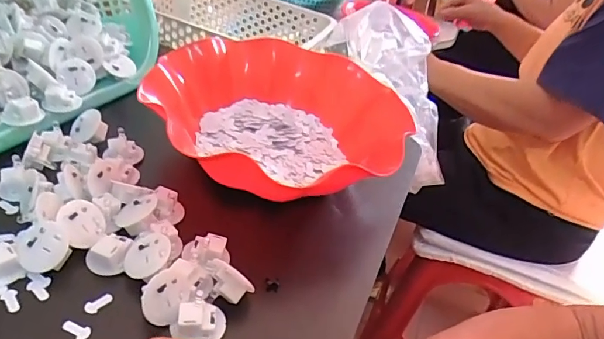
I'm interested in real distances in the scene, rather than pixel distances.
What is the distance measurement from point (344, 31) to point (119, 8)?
26.9cm

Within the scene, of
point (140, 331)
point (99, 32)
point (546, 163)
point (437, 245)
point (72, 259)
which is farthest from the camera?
point (437, 245)

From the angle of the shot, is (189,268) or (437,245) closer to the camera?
(189,268)

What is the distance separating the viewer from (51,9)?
1.474 feet

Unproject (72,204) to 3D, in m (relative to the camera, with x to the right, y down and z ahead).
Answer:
(-0.154, 0.024, 0.308)

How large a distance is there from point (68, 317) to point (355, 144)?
280 mm

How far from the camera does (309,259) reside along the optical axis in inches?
14.69

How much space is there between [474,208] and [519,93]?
193 millimetres

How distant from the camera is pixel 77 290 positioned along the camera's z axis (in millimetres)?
287

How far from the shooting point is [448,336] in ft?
0.90

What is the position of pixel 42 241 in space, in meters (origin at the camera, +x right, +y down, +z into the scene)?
(-0.163, 0.045, 0.288)

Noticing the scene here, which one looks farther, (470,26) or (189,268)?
(470,26)

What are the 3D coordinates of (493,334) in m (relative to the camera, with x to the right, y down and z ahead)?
(0.114, 0.098, 0.280)

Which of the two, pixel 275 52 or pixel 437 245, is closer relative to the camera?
pixel 275 52

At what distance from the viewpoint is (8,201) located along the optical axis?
0.33 meters

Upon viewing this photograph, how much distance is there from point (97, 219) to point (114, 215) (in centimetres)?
2.0

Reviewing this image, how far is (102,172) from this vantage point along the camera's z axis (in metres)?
0.35

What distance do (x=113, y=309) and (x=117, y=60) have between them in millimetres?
276

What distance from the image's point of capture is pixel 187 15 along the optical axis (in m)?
0.90

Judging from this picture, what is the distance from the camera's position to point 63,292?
0.931 ft

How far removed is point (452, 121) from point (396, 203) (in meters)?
0.80

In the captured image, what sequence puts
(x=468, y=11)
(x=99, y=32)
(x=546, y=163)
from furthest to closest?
(x=468, y=11), (x=546, y=163), (x=99, y=32)

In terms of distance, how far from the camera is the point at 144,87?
369 millimetres
